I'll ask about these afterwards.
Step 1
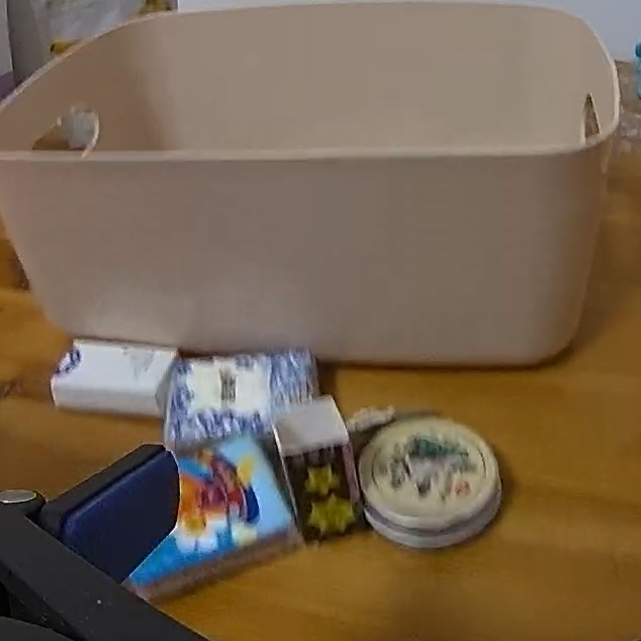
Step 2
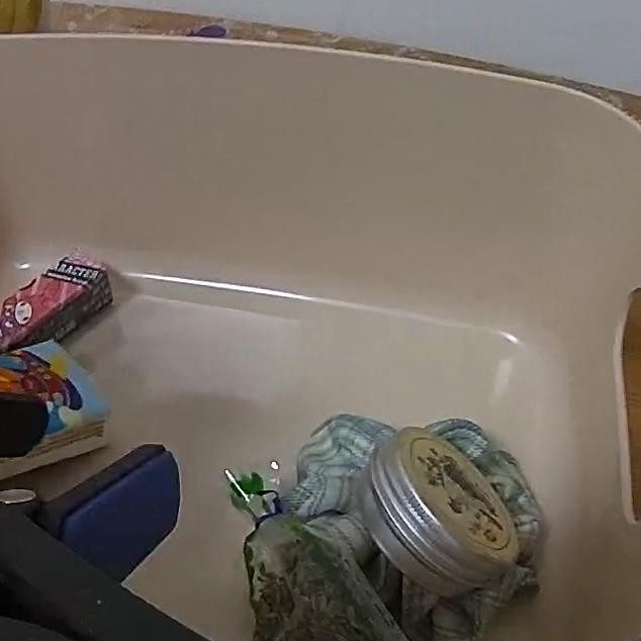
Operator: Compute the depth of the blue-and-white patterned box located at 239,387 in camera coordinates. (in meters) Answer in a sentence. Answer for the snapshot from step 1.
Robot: I'd say 0.310 m.
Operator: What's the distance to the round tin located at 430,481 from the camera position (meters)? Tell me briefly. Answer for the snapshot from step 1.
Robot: 0.270 m or so.
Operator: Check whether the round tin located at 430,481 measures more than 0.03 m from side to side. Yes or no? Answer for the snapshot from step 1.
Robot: Yes.
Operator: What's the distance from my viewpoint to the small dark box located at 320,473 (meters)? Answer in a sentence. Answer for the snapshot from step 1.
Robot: Its depth is about 0.253 m.
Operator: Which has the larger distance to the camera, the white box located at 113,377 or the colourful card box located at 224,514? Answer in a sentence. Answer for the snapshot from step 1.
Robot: The white box is farther.
